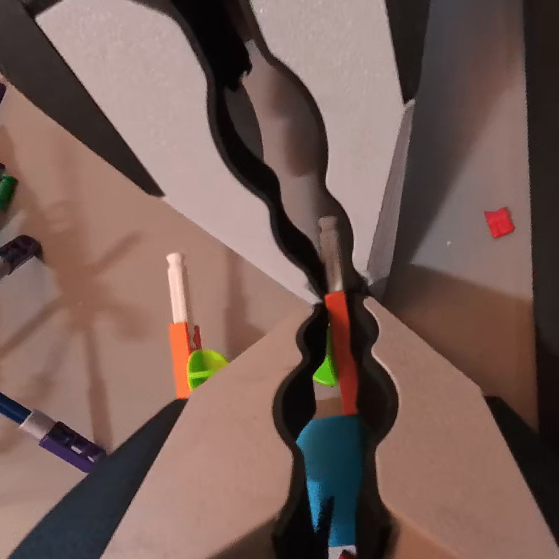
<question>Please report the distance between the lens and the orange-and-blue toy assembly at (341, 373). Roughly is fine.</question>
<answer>6 in</answer>
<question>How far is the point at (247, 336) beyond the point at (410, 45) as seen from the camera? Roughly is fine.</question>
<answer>3 in</answer>
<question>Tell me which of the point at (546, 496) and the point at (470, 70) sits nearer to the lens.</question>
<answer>The point at (546, 496)</answer>
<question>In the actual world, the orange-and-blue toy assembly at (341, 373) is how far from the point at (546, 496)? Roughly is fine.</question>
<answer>3 in</answer>
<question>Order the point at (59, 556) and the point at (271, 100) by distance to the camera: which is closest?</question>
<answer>The point at (59, 556)</answer>
